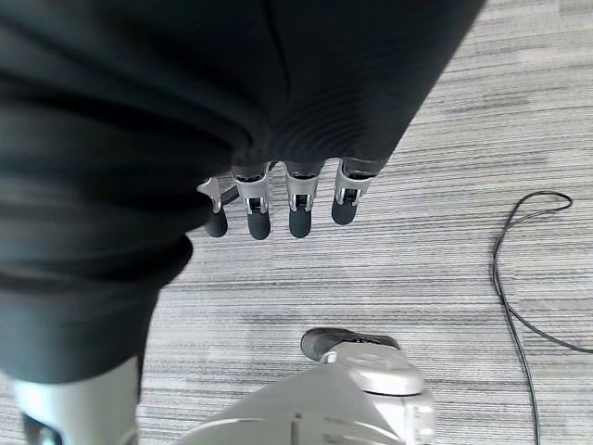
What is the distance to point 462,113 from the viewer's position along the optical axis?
25.98 inches

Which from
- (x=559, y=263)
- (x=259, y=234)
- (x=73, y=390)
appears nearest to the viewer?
(x=73, y=390)

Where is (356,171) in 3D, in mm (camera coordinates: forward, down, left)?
(138, -31, -35)

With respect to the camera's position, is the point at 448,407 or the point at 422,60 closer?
the point at 422,60

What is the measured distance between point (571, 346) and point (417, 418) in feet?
1.66

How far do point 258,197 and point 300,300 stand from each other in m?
0.58

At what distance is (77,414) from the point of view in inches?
2.38

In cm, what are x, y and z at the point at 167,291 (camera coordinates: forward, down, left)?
(81.9, 15.4, 32.2)

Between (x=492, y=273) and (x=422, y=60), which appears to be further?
(x=492, y=273)

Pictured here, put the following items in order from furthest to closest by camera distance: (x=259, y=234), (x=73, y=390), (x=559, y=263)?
(x=559, y=263) > (x=259, y=234) > (x=73, y=390)

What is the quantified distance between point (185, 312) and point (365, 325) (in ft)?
1.54

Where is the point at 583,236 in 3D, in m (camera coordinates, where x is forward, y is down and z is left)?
(0.568, 0.001, -0.589)

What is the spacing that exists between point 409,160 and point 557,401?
551 millimetres

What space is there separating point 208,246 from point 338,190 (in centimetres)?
66.7

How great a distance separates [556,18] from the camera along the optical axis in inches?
25.05

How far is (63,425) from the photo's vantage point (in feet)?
0.20

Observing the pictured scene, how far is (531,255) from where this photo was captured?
58.6cm

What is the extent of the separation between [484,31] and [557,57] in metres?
0.17

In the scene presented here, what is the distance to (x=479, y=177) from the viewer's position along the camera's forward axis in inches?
24.88

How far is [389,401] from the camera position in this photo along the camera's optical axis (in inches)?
10.69

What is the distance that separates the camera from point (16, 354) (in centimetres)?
5.2

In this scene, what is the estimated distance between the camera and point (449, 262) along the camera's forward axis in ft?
2.04
